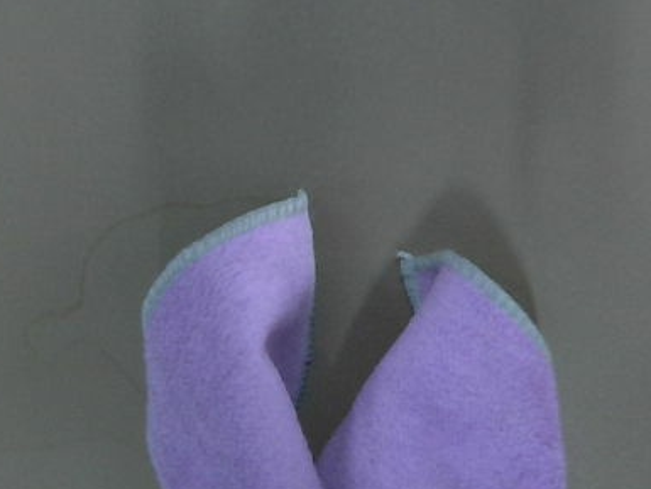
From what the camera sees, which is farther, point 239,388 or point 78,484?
point 78,484

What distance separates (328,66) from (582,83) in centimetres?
8.7

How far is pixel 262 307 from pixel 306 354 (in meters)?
0.046

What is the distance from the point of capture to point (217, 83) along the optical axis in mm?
269

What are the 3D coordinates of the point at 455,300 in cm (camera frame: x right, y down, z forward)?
(3.9, 1.7, 23.7)

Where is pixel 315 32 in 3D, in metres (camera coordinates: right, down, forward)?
(-0.004, -0.072, 0.264)

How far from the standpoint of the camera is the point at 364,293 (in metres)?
0.276

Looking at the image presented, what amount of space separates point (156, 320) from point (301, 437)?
0.184 ft

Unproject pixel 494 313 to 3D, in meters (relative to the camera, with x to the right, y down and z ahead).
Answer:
(0.051, 0.021, 0.235)

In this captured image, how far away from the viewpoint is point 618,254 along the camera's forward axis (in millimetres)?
269

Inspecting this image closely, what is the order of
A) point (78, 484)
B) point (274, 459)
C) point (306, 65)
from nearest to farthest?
point (274, 459) → point (306, 65) → point (78, 484)

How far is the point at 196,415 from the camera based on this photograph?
23.3 cm

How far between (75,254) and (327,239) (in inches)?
3.52

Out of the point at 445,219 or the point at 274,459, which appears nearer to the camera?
the point at 274,459

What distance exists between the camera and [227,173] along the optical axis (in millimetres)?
273

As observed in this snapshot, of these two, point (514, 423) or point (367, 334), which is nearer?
point (514, 423)

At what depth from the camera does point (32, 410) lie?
29.0cm

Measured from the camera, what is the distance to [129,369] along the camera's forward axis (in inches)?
11.25

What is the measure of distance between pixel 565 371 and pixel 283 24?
156 millimetres

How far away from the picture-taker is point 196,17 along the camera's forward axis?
0.266 meters

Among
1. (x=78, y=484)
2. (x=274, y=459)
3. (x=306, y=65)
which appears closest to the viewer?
(x=274, y=459)

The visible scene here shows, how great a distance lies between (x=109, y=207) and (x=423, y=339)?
0.120m

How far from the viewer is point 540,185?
0.877ft
